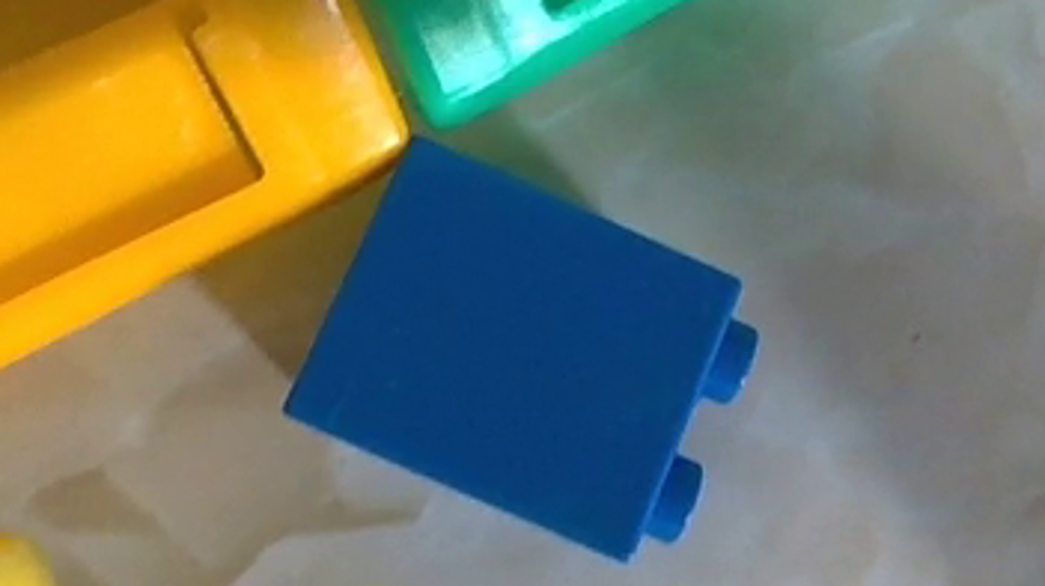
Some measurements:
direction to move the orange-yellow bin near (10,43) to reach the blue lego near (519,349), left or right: right
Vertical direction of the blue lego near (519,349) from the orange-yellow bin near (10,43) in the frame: down
